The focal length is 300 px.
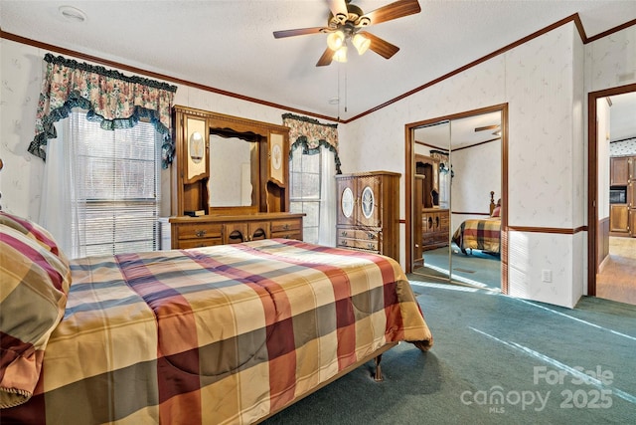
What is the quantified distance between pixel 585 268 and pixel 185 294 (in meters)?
4.28

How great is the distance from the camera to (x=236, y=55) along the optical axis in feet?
10.2

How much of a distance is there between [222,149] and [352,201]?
2075mm

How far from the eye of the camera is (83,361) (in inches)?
34.5

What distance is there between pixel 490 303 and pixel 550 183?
140cm

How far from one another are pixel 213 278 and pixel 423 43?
3.16 metres

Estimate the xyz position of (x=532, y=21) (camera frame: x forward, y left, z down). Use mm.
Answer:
(3006, -2111, -1881)

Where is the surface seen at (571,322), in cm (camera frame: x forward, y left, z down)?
(270, -225, 98)

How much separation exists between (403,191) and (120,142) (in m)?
3.62

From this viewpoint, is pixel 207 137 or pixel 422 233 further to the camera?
pixel 422 233

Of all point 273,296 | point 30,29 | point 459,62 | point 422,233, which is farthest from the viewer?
point 422,233

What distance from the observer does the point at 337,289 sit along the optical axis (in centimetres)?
155

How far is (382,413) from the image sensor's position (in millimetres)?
1559

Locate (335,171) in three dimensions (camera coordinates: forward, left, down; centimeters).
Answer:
(518, -30, -69)

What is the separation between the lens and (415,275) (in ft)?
14.5

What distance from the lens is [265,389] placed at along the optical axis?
124cm

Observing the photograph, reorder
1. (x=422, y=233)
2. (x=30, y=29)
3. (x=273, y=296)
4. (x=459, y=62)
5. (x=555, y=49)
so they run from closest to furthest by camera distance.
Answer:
1. (x=273, y=296)
2. (x=30, y=29)
3. (x=555, y=49)
4. (x=459, y=62)
5. (x=422, y=233)

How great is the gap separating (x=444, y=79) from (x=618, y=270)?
388cm

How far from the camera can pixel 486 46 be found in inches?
134

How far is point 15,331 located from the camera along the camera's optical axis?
777 mm

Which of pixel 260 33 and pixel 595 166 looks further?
pixel 595 166

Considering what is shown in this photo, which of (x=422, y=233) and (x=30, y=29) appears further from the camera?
(x=422, y=233)

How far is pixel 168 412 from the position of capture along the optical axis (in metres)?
1.01
